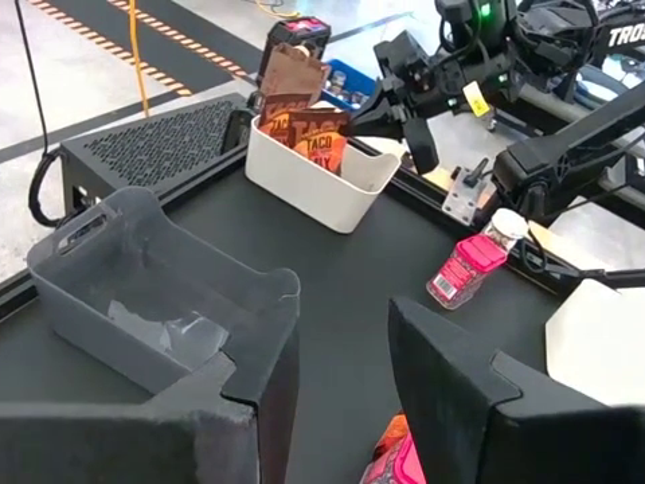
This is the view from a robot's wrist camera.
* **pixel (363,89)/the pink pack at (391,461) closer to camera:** The pink pack at (391,461).
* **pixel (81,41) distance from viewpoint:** 8 ft.
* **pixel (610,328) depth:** 2 ft.
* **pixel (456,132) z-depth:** 11 ft.
